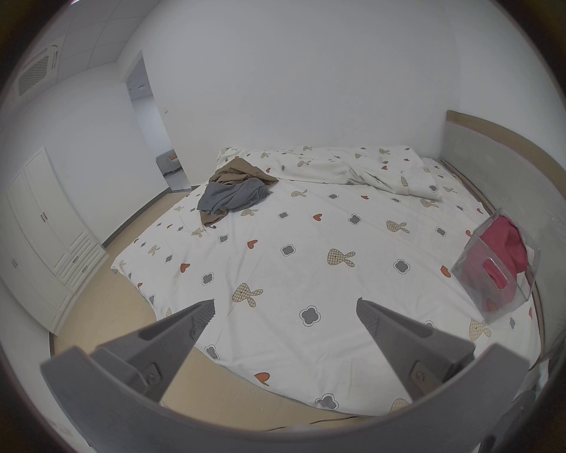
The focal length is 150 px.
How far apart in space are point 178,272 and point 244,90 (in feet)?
4.839

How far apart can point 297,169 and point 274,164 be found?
0.234 m

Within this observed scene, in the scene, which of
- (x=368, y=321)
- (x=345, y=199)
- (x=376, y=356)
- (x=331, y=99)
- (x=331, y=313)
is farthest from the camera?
(x=331, y=99)

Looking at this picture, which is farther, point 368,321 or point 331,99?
point 331,99

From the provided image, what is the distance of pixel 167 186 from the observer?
2639mm

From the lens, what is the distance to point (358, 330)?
0.897 feet

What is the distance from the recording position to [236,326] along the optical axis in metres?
0.328

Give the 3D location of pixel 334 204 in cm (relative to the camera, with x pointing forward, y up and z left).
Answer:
(63.6, 9.9, -21.9)

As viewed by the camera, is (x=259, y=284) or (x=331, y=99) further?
(x=331, y=99)

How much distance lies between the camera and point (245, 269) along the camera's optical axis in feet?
1.527

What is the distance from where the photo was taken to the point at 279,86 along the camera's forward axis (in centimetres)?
94.4

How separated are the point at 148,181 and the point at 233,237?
10.004 feet

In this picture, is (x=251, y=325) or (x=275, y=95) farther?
(x=275, y=95)

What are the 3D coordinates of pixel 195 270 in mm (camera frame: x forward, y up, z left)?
(495, -153, 314)

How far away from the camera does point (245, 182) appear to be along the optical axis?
0.727 m

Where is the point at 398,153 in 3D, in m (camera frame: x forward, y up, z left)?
(0.850, 0.521, -0.806)

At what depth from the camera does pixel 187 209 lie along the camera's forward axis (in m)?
0.891

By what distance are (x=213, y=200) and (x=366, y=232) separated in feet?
2.254

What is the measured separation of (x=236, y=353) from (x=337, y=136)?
138.9cm

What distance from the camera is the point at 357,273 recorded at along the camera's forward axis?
38.1cm

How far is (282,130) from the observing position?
1191mm

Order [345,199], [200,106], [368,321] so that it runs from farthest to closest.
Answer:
[200,106], [345,199], [368,321]

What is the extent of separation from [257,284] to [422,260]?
49.2 centimetres
